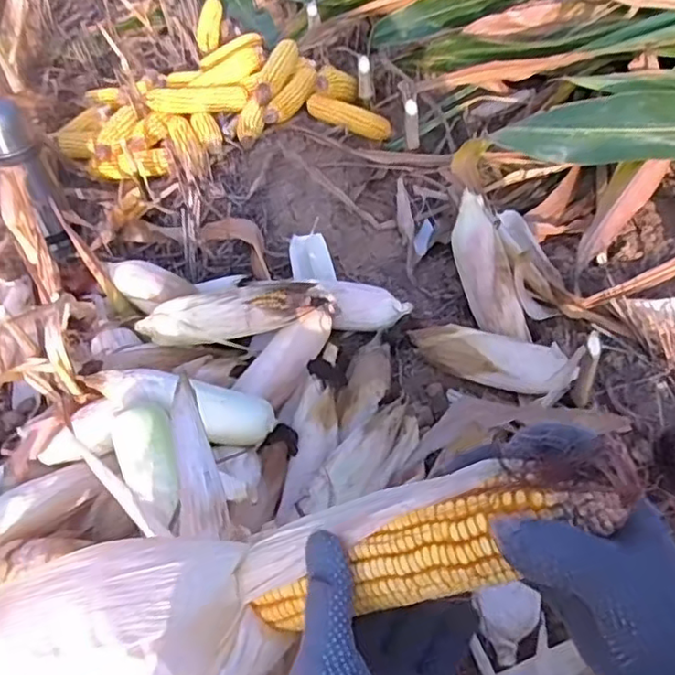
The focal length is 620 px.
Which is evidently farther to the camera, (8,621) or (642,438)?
(642,438)

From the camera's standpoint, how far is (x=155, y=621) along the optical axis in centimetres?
31.3

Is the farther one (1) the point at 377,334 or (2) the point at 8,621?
(1) the point at 377,334

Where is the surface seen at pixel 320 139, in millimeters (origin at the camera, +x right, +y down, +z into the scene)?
(-36, -416, 1311)

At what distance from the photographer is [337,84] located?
55.56 inches

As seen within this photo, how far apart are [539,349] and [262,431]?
1.315 feet

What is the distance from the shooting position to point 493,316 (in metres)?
0.909

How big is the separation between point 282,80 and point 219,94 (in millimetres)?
147

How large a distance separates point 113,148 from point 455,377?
0.897 meters

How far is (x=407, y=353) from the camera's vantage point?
0.898 meters

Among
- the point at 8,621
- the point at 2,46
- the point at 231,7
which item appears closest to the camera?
the point at 8,621

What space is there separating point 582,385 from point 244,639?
23.54 inches

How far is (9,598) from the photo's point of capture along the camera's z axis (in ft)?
0.938

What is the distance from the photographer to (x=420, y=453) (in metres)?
0.724

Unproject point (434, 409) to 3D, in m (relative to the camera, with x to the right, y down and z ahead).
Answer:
(0.132, 0.097, 0.844)

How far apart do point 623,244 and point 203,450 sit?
0.879m

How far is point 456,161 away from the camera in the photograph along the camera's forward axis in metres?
1.124

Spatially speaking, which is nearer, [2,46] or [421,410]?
[421,410]

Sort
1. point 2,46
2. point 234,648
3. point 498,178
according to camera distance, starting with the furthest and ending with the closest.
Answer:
1. point 2,46
2. point 498,178
3. point 234,648

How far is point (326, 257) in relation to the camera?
1008mm

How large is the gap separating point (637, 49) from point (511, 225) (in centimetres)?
41.6

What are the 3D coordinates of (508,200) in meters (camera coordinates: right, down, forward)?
(0.325, -0.260, 1.187)

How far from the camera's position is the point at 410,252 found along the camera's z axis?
3.488 ft
